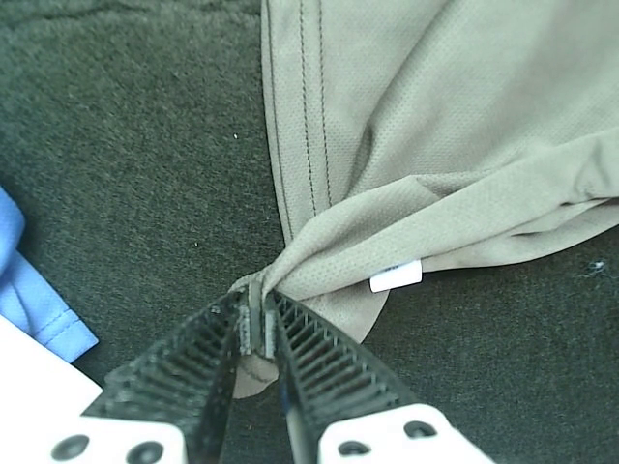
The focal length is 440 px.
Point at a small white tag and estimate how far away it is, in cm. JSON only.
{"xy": [397, 278], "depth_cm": 15.0}
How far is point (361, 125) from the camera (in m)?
0.153
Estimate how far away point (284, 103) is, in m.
0.150
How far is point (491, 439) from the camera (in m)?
0.206
